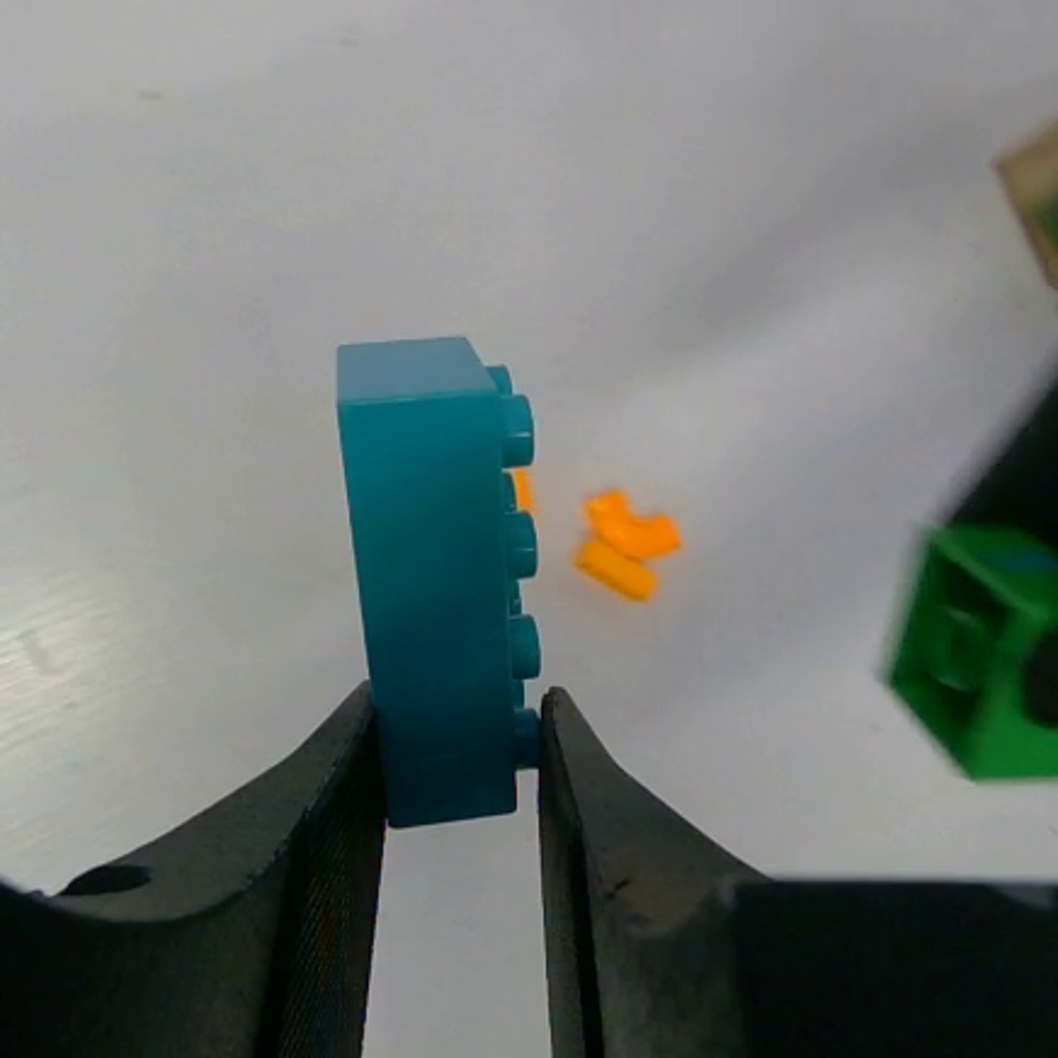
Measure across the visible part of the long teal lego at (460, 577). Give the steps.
Real span ≈ 2.3 cm
Edge pixels: (357, 588), (533, 570)
Span in pixels = √((533 − 357)² + (588 − 570)²) = 177 px
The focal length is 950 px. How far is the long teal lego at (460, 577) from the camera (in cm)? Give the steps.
Depth = focal length × real span / span in pixels = 950 × 2.3 / 177 = 12.3 cm
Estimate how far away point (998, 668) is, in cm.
14.1
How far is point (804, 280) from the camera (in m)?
0.43
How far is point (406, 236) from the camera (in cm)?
37.7
